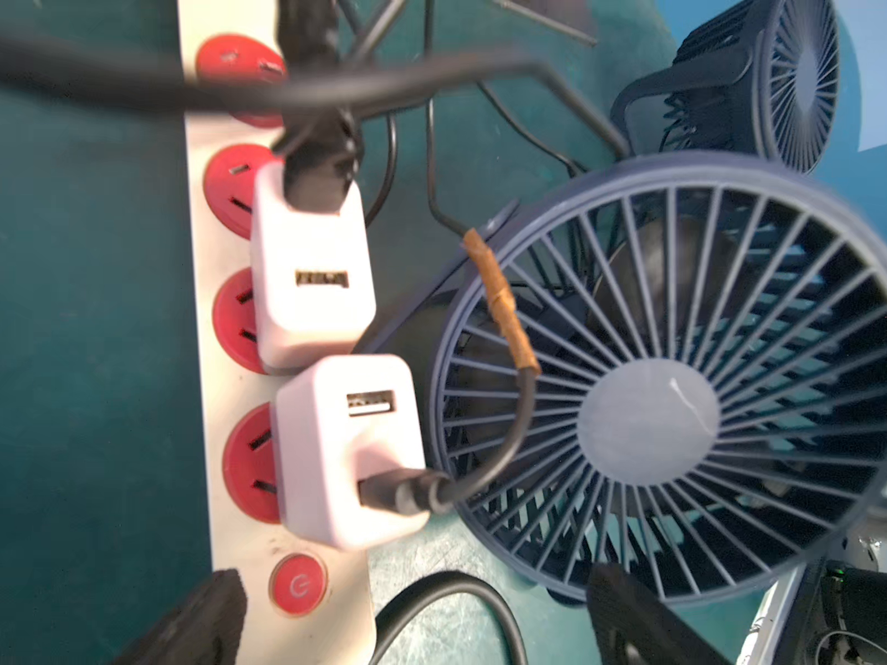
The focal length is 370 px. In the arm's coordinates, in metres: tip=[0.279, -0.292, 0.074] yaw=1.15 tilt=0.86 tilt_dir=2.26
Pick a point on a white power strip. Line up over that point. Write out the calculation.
White power strip: pixel (329, 633)
Going straight down, the gripper lands at: (349, 520)
Gap right in the image ≈ -0.012 m
Gap up in the image ≈ -0.026 m
Image right, in the arm's axes = (cos(yaw), sin(yaw)) = (cos(1.15), sin(1.15)) = (0.408, 0.913)
Image up, in the arm's axes = (-sin(yaw), cos(yaw)) = (-0.913, 0.408)
Move = gap right × image right + gap up × image up = -0.012 × (0.408, 0.913) + (-0.026) × (-0.913, 0.408) = (0.019, -0.022) m
Goal = tip + move = (0.279, -0.292) + (0.019, -0.022) = (0.298, -0.314) m
Length of the move = √(0.019² + (-0.022)²) = 0.029 m
Already lined up (within 0.02 m)? 0.029 ≥ 0.02, so no
